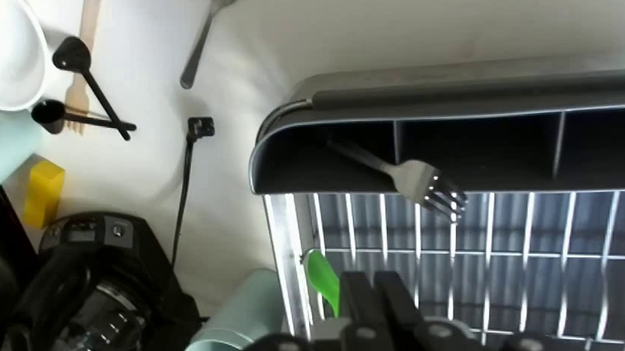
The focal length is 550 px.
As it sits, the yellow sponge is 2.8 centimetres tall.
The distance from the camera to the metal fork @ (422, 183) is 35.5 centimetres.
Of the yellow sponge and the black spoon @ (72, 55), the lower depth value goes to the black spoon.
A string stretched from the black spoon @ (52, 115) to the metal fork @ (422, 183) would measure 41.5 centimetres.
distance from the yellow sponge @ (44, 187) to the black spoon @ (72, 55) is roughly 16.5 centimetres
